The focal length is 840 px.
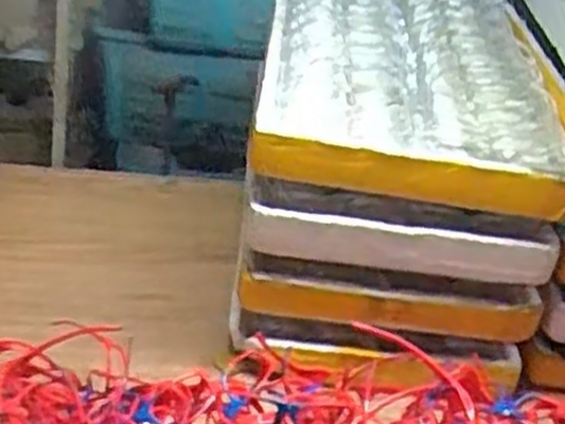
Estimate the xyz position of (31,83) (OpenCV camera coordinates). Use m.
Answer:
(-0.686, -0.351, 2.279)

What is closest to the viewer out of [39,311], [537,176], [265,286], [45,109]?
[537,176]

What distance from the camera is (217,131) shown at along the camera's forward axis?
2.32 meters

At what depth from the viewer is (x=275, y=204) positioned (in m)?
0.95

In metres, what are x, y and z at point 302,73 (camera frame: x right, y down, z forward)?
(0.024, -0.164, 0.994)

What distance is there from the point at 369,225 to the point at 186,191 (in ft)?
1.57

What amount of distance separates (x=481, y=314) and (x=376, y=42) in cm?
39.9

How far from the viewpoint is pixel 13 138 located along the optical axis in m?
2.01

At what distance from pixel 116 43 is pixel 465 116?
1.40 m

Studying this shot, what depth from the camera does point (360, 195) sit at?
0.93 m

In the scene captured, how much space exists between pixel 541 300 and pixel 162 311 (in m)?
0.50

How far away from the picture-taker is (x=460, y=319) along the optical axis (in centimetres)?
102.2

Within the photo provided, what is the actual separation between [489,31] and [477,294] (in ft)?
1.51

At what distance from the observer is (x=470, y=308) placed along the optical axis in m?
1.01

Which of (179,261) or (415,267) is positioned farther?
(179,261)

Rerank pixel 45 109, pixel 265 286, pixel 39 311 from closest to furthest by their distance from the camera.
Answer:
pixel 265 286
pixel 39 311
pixel 45 109

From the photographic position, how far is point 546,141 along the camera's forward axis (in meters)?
1.02

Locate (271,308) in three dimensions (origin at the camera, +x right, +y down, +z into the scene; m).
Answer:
(-0.013, 0.116, 1.012)

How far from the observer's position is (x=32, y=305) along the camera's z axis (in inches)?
43.88

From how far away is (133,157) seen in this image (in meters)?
2.34

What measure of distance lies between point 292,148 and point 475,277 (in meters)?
0.27

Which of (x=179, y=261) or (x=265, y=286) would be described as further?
(x=179, y=261)

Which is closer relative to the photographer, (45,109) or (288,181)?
(288,181)
